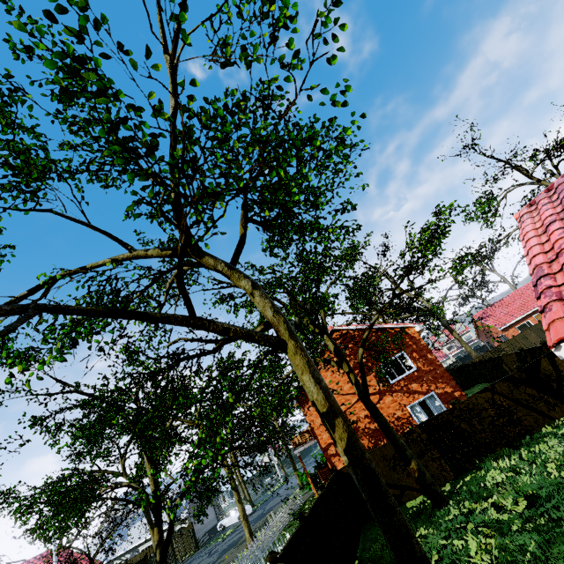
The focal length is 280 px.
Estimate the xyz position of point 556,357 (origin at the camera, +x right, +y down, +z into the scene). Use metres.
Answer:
(12.34, 3.39, 12.68)

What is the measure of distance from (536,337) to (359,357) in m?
31.2

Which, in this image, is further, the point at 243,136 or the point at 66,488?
the point at 66,488

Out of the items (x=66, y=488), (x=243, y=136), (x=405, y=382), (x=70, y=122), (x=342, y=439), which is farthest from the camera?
(x=405, y=382)

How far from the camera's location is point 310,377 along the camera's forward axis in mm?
5871

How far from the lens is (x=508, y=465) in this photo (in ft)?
35.3

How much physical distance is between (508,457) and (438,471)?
287cm

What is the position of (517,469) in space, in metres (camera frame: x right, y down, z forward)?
(8.80, 6.99, 10.52)

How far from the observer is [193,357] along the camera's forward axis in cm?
646

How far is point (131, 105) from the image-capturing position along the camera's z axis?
308cm

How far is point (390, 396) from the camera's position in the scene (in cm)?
1911

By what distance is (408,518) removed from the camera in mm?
11258

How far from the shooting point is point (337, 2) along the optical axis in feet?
12.9

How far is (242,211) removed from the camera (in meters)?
7.97

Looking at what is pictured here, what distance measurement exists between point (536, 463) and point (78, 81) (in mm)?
17306

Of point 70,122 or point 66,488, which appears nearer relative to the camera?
point 70,122

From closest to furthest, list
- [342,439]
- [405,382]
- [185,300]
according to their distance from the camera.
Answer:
[342,439], [185,300], [405,382]

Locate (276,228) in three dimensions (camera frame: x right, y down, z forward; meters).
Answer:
(-0.19, -1.81, 9.58)

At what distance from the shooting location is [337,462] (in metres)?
18.9

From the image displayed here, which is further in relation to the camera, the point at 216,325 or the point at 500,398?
the point at 500,398

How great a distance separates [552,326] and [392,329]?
1575 cm

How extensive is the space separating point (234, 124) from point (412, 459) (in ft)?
44.2

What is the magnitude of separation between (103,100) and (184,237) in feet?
6.90
